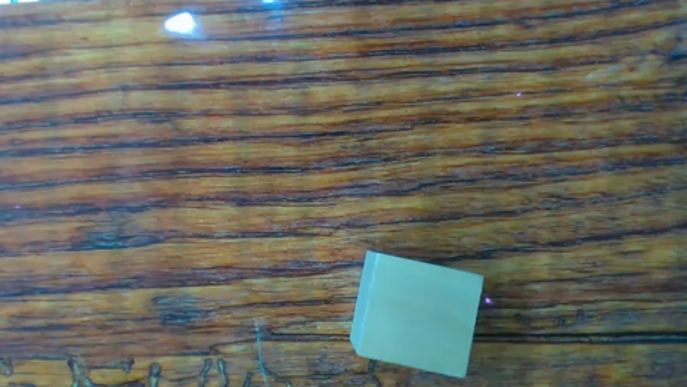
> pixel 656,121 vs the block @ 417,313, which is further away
Pixel 656,121.
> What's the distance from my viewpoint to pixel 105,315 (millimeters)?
414 millimeters.
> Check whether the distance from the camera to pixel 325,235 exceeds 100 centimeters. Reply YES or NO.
NO.
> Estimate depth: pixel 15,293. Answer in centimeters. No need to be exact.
41 centimeters.
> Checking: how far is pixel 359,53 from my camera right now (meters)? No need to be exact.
0.43 meters.
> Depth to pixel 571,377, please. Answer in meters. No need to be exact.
0.43 meters.
